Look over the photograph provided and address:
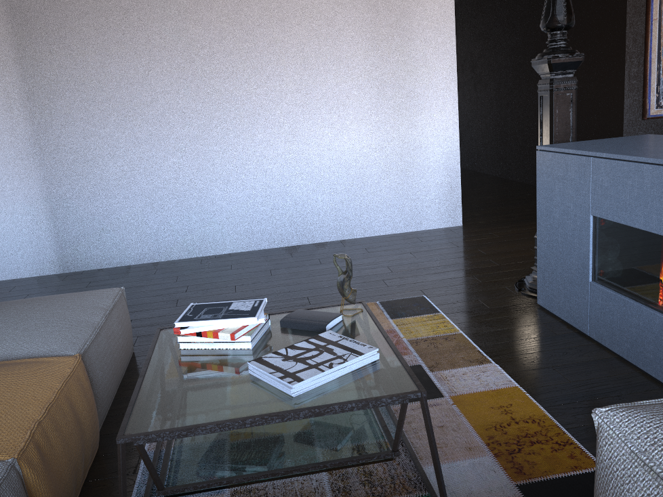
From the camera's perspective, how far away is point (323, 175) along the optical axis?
5.00 m

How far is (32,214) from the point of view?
4.72 metres

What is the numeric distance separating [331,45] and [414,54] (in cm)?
69

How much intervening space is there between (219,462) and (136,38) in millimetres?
3810

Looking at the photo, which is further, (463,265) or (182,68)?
(182,68)

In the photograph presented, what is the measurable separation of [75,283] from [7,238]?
75 cm

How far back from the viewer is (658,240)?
7.21ft

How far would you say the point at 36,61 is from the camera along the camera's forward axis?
448 centimetres

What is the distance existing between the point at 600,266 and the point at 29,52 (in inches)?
164

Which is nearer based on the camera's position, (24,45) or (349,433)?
(349,433)

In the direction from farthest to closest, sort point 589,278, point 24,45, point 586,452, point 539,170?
point 24,45, point 539,170, point 589,278, point 586,452

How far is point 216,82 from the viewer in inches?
186

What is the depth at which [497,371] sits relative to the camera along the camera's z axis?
8.07 ft

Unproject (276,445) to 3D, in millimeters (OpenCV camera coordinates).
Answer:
(-158, 564, 1716)

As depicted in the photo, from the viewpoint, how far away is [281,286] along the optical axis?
12.9 ft

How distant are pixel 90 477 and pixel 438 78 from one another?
4.04 m

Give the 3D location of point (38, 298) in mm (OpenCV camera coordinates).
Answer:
(-1332, 230, 2733)

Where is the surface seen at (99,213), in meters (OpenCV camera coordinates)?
(-1.85, -0.28, 4.79)

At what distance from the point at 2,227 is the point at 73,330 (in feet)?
9.41

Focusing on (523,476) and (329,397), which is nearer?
(329,397)

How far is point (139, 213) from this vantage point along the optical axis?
15.9 ft

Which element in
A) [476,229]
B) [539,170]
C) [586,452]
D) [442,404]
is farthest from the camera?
[476,229]

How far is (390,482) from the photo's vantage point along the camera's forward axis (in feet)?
5.93
